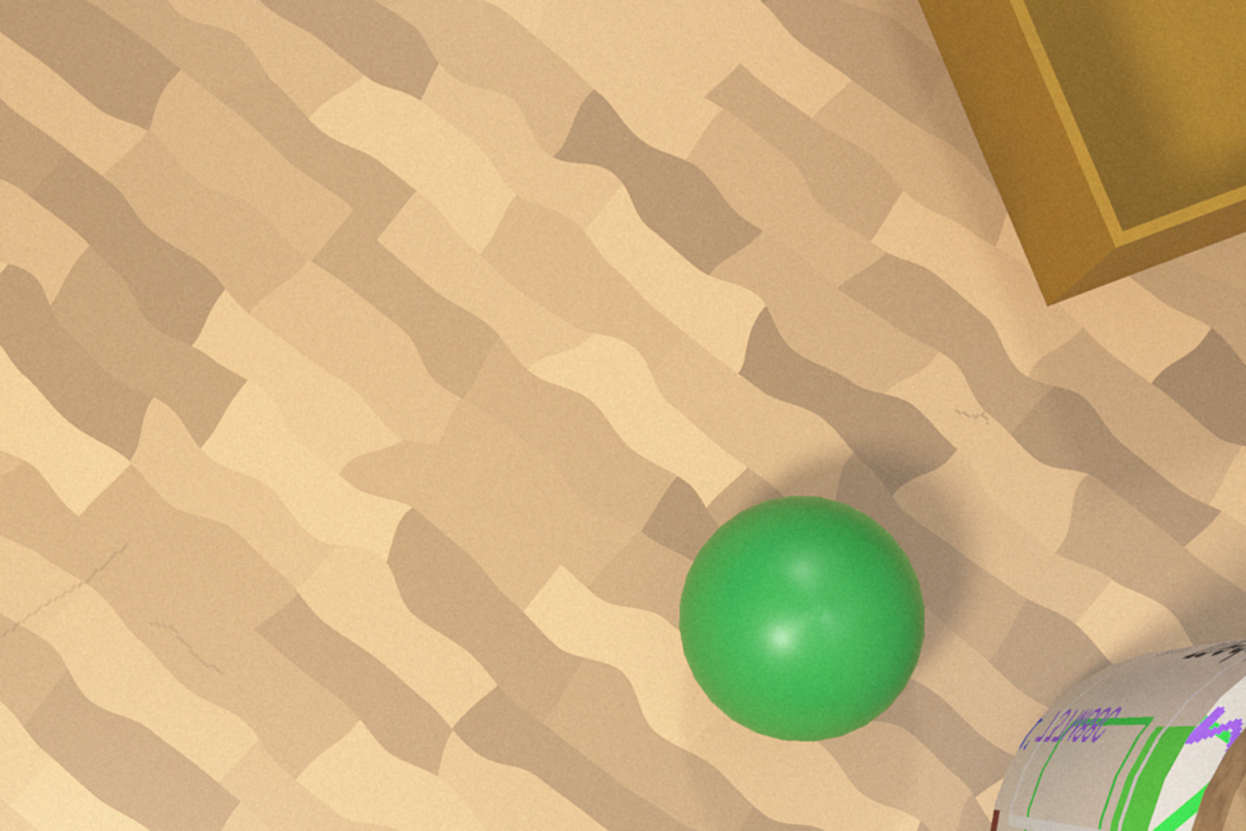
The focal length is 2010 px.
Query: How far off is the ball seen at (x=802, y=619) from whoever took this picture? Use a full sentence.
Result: The estimated depth of the ball seen at (x=802, y=619) from the camera is 12.1 inches.
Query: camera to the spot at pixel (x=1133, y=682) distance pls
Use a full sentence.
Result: The depth of the spot at pixel (x=1133, y=682) is 12.0 inches.
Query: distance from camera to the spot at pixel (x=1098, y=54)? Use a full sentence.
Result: The estimated depth of the spot at pixel (x=1098, y=54) from the camera is 14.3 inches.
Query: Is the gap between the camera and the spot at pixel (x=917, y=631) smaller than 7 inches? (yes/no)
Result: No
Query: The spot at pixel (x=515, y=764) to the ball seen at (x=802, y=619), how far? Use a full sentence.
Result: The straight-line distance between the spot at pixel (x=515, y=764) and the ball seen at (x=802, y=619) is 2.5 inches.
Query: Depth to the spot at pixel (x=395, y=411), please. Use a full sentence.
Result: The spot at pixel (x=395, y=411) appears at a camera distance of 13.8 inches.
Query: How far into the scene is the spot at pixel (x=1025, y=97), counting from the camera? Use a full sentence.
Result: The camera sees the spot at pixel (x=1025, y=97) at a depth of 13.0 inches.
